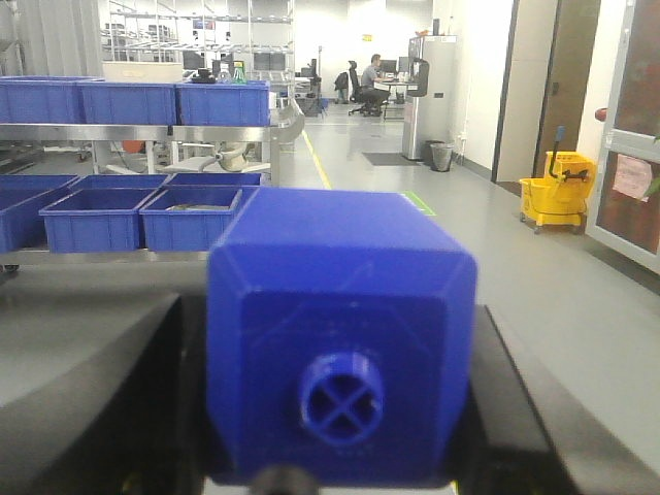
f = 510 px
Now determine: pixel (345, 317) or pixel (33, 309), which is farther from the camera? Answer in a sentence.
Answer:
Pixel (33, 309) sits farther back.
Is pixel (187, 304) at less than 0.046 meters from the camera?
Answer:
No.
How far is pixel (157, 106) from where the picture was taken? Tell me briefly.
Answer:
1.82 meters or so.
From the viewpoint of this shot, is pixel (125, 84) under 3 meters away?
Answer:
Yes.
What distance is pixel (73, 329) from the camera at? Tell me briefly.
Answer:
2.13 meters.
